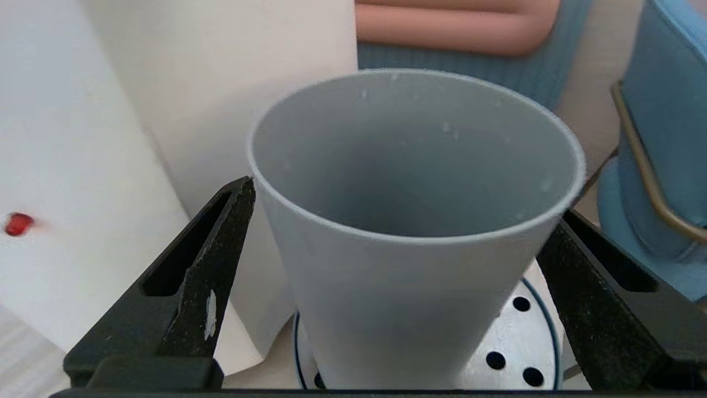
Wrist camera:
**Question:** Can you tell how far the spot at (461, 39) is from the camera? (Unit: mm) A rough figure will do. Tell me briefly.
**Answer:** Estimated at 923 millimeters.

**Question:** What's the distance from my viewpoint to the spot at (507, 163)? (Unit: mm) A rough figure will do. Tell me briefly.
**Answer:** Estimated at 107 millimeters.

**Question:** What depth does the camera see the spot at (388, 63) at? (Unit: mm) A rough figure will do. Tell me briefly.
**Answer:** That's 1082 millimeters.

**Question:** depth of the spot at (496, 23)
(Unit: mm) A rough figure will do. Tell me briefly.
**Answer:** Depth: 868 millimeters.

